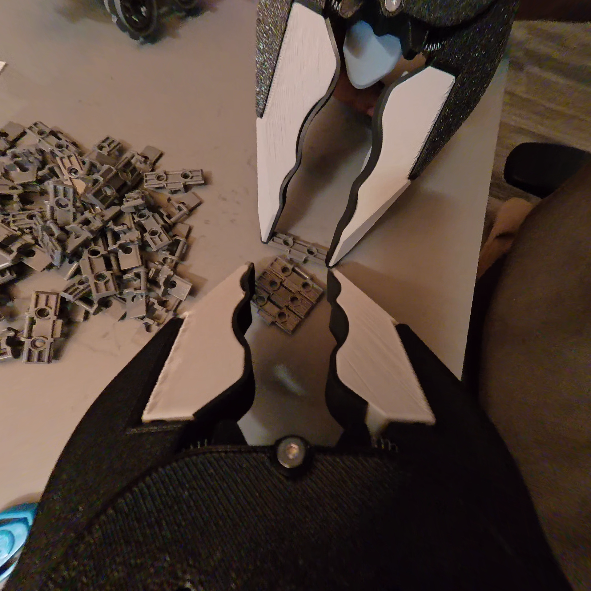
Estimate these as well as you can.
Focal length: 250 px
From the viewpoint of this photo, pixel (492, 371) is 16.3 cm away.
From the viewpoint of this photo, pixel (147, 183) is 16.3 cm away.
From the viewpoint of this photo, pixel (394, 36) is 11.0 cm away.
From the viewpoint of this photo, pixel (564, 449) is 12.7 cm away.
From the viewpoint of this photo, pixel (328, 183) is 18.5 cm away.
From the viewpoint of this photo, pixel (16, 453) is 12.3 cm away.
